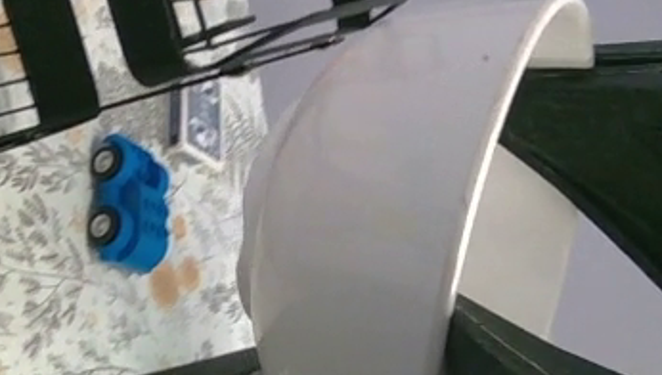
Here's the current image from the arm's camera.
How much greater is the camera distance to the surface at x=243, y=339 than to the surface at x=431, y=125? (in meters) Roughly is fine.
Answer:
0.60 m
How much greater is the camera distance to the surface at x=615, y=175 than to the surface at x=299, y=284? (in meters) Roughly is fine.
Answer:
0.07 m
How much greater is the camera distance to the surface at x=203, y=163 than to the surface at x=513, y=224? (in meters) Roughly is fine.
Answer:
0.47 m
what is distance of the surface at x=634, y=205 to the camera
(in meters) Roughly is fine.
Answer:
0.22 m
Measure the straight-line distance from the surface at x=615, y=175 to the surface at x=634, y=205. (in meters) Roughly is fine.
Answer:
0.01 m
